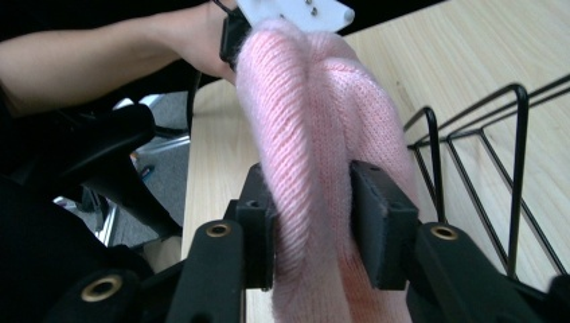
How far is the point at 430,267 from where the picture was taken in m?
0.060

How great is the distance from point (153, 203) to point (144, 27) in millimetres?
368

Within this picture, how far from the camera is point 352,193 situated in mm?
97

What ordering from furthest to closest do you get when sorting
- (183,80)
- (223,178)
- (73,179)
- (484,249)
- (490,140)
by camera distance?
(183,80) > (73,179) > (223,178) > (490,140) > (484,249)

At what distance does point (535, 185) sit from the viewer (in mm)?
246

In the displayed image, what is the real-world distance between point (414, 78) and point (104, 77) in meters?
0.361

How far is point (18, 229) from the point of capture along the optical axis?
1.026 feet

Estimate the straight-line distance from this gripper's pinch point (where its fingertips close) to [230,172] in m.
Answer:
0.256

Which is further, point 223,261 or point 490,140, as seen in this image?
point 490,140

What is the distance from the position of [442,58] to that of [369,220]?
1.106 ft

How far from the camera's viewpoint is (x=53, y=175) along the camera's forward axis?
389mm

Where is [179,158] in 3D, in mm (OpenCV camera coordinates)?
(-482, -20, 1347)

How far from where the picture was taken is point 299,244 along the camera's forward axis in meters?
0.081

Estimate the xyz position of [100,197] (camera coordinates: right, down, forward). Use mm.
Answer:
(-854, 161, 1349)

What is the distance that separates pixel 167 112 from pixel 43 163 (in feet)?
3.814

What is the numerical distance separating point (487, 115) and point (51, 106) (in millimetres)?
517

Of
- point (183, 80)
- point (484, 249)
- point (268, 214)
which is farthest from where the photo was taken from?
point (183, 80)

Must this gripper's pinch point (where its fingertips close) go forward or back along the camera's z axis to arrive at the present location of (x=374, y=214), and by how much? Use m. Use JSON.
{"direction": "back", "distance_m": 0.032}

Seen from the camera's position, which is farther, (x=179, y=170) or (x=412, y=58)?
(x=179, y=170)

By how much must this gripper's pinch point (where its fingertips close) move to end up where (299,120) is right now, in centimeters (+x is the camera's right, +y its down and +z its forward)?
(-0.5, -2.0, -2.8)

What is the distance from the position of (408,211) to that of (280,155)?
3.7 cm

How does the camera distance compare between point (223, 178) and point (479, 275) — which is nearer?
point (479, 275)

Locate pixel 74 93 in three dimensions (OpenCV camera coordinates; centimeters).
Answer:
(-25.9, -8.5, 35.9)

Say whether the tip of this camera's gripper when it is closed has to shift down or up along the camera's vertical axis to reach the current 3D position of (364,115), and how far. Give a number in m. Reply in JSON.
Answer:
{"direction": "up", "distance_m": 0.026}

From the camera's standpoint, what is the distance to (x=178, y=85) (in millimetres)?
1247

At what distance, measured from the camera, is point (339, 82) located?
11.9 centimetres

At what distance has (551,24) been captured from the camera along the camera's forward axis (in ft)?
1.047
